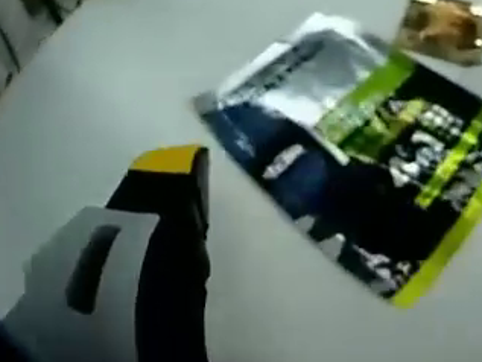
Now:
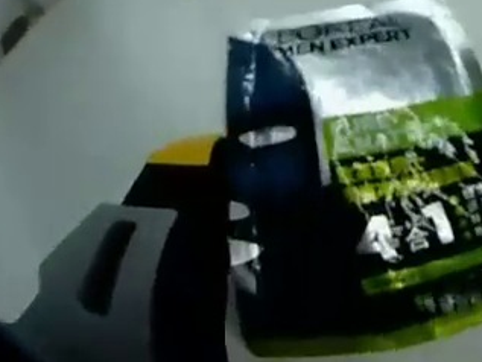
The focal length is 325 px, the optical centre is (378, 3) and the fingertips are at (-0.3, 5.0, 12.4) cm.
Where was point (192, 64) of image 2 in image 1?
[152, 114]
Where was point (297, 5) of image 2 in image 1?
[230, 50]
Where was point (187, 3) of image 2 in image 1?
[136, 64]
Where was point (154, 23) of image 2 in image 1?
[112, 86]
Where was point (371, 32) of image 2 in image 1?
[300, 57]
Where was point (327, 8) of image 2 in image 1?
[257, 54]
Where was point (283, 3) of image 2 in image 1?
[218, 50]
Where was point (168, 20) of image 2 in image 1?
[123, 81]
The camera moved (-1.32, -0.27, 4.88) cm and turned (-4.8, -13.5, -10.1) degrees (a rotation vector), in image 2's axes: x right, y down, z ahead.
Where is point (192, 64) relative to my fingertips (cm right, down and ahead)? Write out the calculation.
Match in image 1: (152, 114)
Lens distortion: too large to triangulate
Depth ≈ 14.7 cm
Right of the camera ≈ -9.7 cm
Down from the camera ≈ 3.2 cm
From the fingertips = (right, down, depth) - fingertips = (-9.7, 3.2, 14.7) - (-0.3, 5.0, 12.4) = (-9.4, -1.8, 2.3) cm
Between the fingers? no
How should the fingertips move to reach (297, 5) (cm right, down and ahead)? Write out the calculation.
Match in image 1: (230, 50)
Lens distortion: too large to triangulate
Depth ≈ 17.8 cm
Right of the camera ≈ -4.6 cm
Down from the camera ≈ 0.1 cm
From the fingertips = (right, down, depth) - fingertips = (-4.6, 0.1, 17.8) - (-0.3, 5.0, 12.4) = (-4.3, -4.9, 5.4) cm
Between the fingers? no
